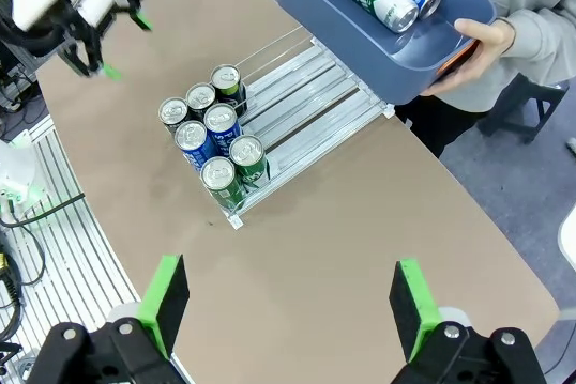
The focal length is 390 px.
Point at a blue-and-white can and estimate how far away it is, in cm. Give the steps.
Location: (221, 118)
Edges: (211, 136), (238, 122)
Size in pixels = sqrt((238 - 211)^2 + (136 - 122)^2) = 30 px
Physical size ≈ 4.7 cm
Depth = focal length * physical size / size in pixels = 390 * 4.7 / 30 = 61.1 cm
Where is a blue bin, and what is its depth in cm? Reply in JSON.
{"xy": [398, 64], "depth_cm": 42.1}
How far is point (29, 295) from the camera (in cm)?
75.9
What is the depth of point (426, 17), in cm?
51.7
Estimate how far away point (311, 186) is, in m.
0.69
